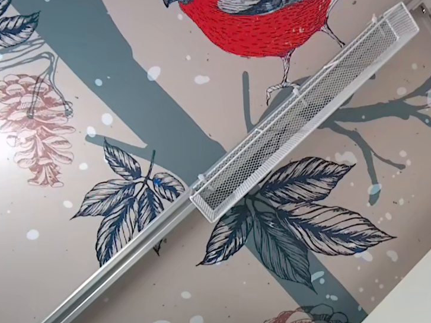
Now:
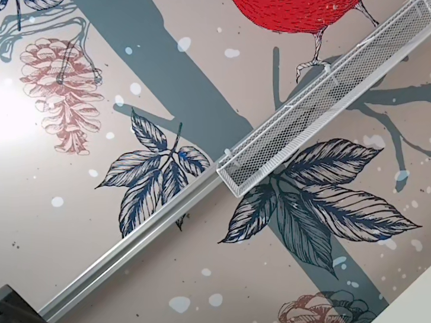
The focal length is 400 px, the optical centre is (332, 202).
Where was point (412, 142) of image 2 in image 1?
[383, 156]
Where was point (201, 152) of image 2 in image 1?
[175, 178]
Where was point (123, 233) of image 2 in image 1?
[100, 262]
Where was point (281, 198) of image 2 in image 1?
[257, 217]
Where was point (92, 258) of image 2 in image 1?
[71, 288]
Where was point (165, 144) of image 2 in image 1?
[139, 172]
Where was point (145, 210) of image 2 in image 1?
[122, 238]
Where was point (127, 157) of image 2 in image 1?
[102, 187]
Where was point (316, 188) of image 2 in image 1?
[291, 206]
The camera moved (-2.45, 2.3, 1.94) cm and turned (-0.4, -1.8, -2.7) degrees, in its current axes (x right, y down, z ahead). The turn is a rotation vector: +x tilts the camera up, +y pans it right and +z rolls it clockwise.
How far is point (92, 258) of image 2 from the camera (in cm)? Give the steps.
In image 1: (71, 288)
Lens distortion: small, but non-square pixels can throw off triangulation
Depth by eye ~ 66.0 cm
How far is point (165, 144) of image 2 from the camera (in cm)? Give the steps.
In image 1: (139, 172)
Lens distortion: small, but non-square pixels can throw off triangulation
Depth by eye ~ 66.5 cm
